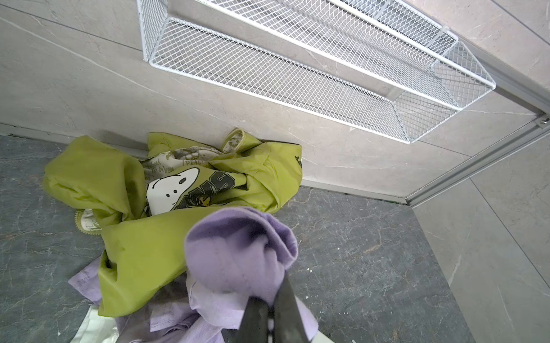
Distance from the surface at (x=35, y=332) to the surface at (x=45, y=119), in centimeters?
distance from the surface at (x=45, y=119) to the surface at (x=35, y=332) is roughly 36.5 cm
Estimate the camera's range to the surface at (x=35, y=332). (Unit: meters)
The surface at (x=35, y=332) has a depth from the camera of 0.284 m.
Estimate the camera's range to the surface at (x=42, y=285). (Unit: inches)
The surface at (x=42, y=285) has a depth from the camera of 12.2 in.
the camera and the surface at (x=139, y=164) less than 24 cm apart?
No
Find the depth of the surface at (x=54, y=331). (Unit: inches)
The depth of the surface at (x=54, y=331) is 11.5 in.
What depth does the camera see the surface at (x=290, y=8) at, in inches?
In camera coordinates, the surface at (x=290, y=8) has a depth of 11.4 in.
